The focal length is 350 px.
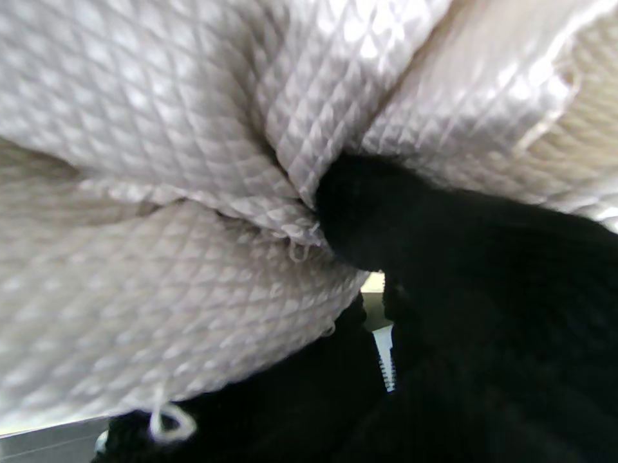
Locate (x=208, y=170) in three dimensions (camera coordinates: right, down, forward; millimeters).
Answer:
(-20, -12, 70)

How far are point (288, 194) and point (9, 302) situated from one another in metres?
0.051

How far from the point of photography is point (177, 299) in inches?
2.54

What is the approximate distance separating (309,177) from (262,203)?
0.47 inches

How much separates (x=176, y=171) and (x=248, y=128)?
1.6 centimetres

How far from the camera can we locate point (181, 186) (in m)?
0.072

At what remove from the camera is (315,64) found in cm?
6.6

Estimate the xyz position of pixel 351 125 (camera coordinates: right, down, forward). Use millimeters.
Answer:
(9, -22, 72)

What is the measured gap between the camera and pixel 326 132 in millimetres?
72

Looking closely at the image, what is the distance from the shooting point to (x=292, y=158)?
0.247ft

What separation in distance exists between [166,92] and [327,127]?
3.0 cm

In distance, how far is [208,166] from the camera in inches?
2.75

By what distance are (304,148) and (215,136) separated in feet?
0.060

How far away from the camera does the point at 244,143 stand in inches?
2.77

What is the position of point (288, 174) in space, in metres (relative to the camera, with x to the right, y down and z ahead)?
(-0.005, -0.013, 0.078)

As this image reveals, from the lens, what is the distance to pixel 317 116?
70 millimetres

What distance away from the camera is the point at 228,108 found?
6.6 centimetres

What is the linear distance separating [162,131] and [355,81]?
3.7cm
